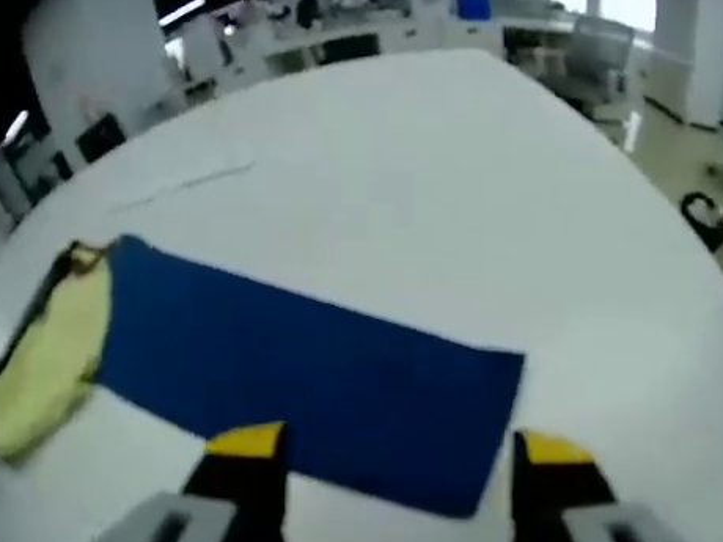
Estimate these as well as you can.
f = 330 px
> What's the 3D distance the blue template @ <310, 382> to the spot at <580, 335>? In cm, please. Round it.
~16 cm
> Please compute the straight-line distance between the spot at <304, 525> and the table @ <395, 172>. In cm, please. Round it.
~29 cm
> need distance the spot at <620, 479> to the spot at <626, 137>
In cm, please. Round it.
~291 cm
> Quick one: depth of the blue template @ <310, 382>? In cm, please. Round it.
~17 cm
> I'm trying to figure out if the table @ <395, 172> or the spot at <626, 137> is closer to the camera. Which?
the table @ <395, 172>
